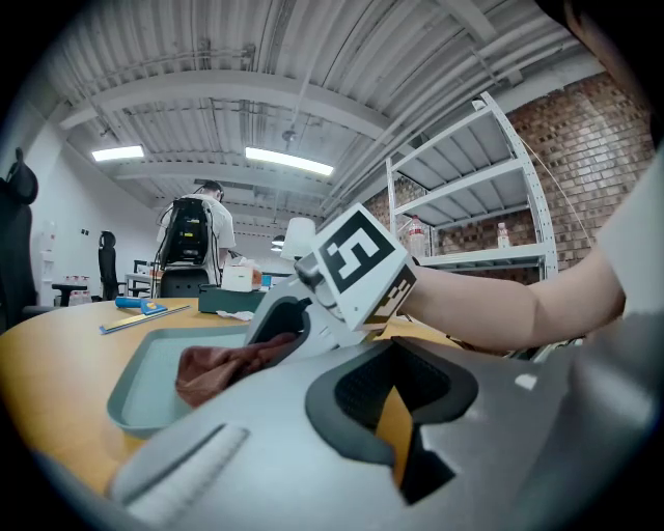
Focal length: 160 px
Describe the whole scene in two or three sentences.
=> A grey gripper device with a black-and-white marker cube is held over a wooden table, beside a pale green tray with a crumpled reddish-brown cloth. A bare arm reaches in from the right, and a person wearing a black backpack-like device is in the background with their back to the camera. The room has a white beamed ceiling with bright lights, a metal shelving unit and a brick wall.
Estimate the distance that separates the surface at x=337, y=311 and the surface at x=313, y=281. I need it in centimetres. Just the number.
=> 3.3
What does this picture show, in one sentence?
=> It shows a wide-angle view of a workspace with a grey gripper device near a tray and a brownish cloth on a wooden table, with a person and metal shelves in the background.
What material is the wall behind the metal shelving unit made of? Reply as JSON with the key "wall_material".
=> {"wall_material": "brick"}
